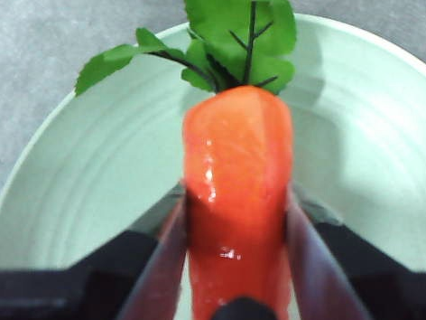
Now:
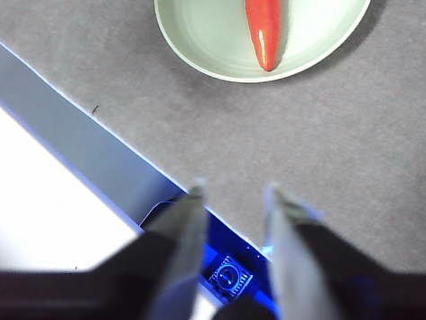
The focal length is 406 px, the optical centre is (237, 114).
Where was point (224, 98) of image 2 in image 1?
out of view
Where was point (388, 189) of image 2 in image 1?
out of view
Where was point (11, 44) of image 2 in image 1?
out of view
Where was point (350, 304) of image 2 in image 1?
on the gripper
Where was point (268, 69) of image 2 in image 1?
out of view
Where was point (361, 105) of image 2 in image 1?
out of view
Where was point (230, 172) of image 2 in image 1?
out of view
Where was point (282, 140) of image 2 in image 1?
out of view
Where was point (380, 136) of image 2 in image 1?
out of view
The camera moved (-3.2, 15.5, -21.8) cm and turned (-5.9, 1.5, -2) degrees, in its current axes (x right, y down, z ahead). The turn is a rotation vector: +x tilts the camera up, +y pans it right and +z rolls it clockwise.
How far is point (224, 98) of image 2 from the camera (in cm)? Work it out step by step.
Match in image 1: out of view, so can't triangulate
Depth by eye: about 36.4 cm
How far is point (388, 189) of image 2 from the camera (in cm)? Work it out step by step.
Match in image 1: out of view, so can't triangulate
Depth by eye: about 30.7 cm
